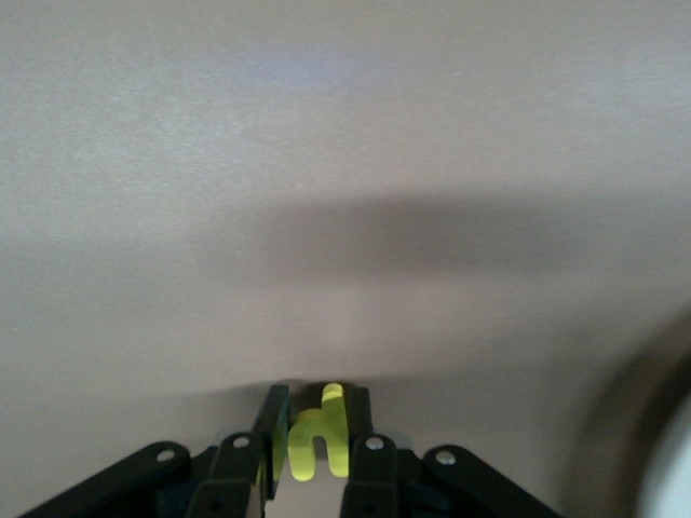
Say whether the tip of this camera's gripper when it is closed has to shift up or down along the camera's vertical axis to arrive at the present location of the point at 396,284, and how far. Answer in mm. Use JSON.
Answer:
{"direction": "up", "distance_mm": 51}

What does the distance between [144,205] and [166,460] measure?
8.9 cm

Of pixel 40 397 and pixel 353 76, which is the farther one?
pixel 40 397

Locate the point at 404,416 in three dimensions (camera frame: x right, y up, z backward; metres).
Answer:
(0.022, -0.062, -0.166)

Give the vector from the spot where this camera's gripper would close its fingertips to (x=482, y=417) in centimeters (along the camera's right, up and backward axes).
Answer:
(6.4, -0.3, -0.2)

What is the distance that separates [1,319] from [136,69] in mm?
109

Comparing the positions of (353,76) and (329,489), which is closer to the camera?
(353,76)

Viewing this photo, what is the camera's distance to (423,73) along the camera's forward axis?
14.3cm

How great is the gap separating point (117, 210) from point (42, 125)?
0.127 feet

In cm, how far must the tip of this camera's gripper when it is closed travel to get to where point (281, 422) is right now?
2.7

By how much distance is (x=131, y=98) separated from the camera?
0.476 ft

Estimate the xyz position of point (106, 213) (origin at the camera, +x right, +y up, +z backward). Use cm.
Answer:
(-8.9, 1.7, -15.2)

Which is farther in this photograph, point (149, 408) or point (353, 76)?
point (149, 408)

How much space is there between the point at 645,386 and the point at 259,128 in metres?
0.18

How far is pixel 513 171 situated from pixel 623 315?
0.07 meters

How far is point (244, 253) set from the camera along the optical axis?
15.5 centimetres

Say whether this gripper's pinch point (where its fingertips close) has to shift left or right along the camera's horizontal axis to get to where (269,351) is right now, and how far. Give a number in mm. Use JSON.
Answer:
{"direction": "left", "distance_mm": 20}

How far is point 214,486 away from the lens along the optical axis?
94mm

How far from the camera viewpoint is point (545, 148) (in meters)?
0.15

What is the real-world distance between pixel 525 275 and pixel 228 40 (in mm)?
135

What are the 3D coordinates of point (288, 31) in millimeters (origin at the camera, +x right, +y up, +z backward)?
(-20, 78, -141)

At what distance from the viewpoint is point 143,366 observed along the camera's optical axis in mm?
163

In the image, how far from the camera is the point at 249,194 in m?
0.15

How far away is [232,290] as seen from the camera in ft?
0.52

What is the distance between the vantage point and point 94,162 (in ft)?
0.49
